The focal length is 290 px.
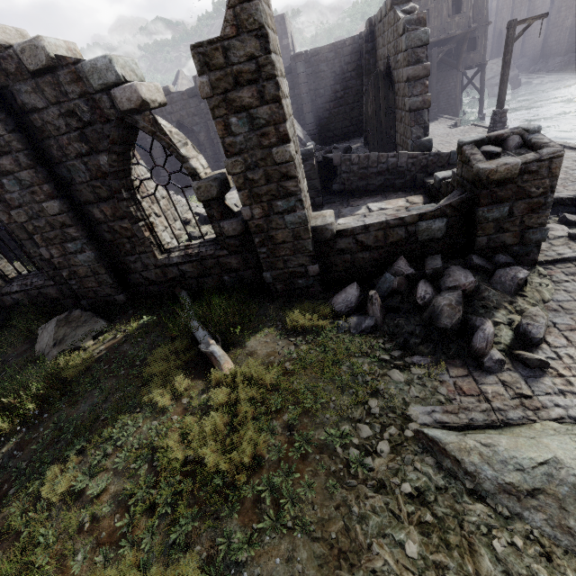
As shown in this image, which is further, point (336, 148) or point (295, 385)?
point (336, 148)

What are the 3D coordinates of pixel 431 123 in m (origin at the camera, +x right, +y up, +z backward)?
(11.43, 13.08, -22.94)

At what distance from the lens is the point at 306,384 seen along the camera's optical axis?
478 cm

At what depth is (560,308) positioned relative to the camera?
17.5 feet

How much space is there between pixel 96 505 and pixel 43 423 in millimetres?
2628

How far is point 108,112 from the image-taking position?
222 inches

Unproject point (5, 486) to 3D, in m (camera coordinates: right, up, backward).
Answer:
(-4.35, -3.06, -4.44)

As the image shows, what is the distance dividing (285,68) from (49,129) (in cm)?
1954

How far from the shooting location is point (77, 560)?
3.35 meters

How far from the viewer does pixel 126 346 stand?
6598mm

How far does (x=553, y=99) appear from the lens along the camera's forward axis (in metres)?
28.9

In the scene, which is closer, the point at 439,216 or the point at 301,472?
the point at 301,472

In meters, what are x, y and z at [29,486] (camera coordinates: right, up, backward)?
(-3.80, -2.91, -4.23)

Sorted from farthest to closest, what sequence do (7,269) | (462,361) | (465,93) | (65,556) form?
(465,93) > (7,269) > (462,361) > (65,556)

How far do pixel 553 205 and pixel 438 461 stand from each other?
946 centimetres

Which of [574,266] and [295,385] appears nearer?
[295,385]

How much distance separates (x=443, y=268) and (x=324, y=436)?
4.17 metres

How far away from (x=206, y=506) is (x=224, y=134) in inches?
231

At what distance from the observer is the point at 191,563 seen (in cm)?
294

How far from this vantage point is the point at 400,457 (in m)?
3.76

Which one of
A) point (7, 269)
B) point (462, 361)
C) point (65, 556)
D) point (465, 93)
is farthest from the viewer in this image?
point (465, 93)

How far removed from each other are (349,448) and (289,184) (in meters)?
4.75

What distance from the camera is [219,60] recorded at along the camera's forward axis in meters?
4.79
